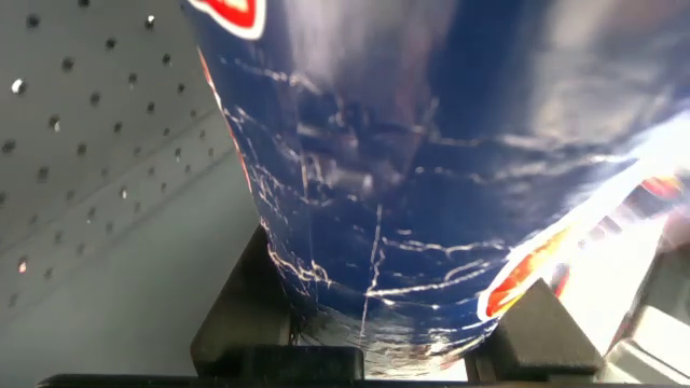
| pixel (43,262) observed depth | 9.3 inches |
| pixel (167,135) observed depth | 10.2 inches |
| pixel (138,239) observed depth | 10.8 inches |
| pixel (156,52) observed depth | 8.6 inches |
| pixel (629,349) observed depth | 15.1 inches |
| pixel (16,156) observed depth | 7.5 inches |
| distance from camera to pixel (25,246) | 8.7 inches |
